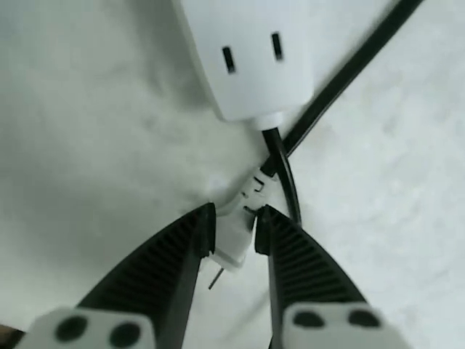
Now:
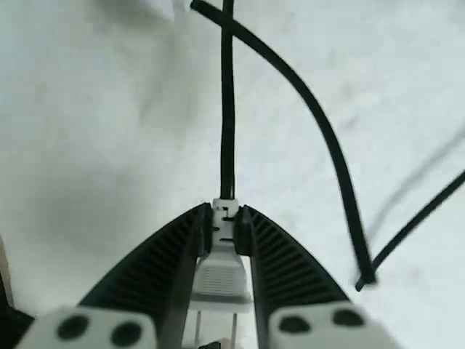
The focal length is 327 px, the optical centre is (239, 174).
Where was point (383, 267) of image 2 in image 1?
out of view
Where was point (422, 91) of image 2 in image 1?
out of view
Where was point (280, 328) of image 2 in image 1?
on the gripper
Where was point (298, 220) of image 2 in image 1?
[411, 312]
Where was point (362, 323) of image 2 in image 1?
on the gripper
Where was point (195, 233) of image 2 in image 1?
on the gripper
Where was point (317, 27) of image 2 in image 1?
out of view
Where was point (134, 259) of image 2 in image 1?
on the gripper
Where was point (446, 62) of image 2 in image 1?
out of view
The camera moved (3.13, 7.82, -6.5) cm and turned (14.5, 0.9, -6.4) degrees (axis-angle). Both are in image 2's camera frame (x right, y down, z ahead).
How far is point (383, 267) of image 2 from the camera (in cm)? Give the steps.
Match in image 1: out of view, so can't triangulate
Estimated depth ≈ 20.3 cm
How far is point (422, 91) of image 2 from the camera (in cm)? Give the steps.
Match in image 1: out of view, so can't triangulate
Estimated depth ≈ 16.6 cm
